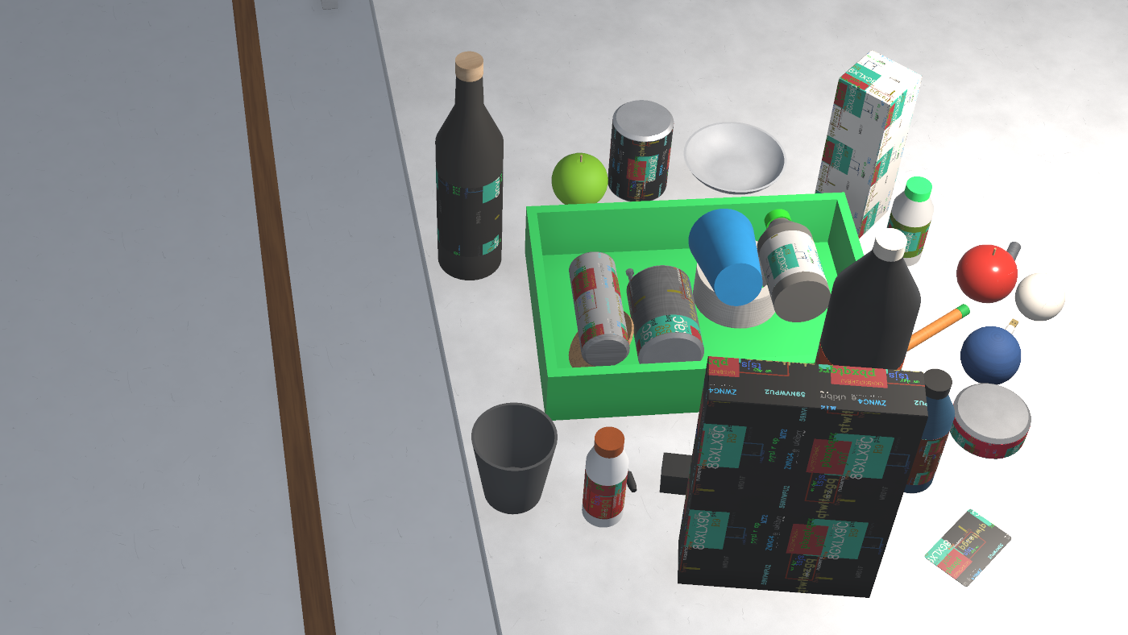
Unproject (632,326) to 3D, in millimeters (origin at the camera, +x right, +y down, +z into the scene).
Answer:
(75, 10, 1853)

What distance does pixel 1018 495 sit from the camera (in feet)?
5.88

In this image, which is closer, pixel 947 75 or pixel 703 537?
pixel 703 537

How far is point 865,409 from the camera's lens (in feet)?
4.86

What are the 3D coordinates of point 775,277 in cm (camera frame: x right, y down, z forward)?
(23.4, -4.4, 185.1)

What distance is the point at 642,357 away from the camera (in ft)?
6.05

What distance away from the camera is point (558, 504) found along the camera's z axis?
1.76m

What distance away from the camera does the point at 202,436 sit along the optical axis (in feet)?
9.68

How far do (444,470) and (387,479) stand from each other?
0.326 ft

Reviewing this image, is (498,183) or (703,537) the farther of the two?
(498,183)

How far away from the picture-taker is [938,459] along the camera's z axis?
175.8cm

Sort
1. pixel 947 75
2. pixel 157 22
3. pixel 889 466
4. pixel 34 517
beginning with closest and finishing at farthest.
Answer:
pixel 889 466 → pixel 947 75 → pixel 34 517 → pixel 157 22

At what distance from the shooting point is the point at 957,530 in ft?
5.77

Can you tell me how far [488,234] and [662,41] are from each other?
50.7 cm

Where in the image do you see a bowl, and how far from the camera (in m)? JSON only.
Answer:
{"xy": [735, 157], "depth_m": 2.126}

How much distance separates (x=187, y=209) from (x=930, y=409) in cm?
200.0

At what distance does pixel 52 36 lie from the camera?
3.66 m

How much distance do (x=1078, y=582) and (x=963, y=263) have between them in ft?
1.36
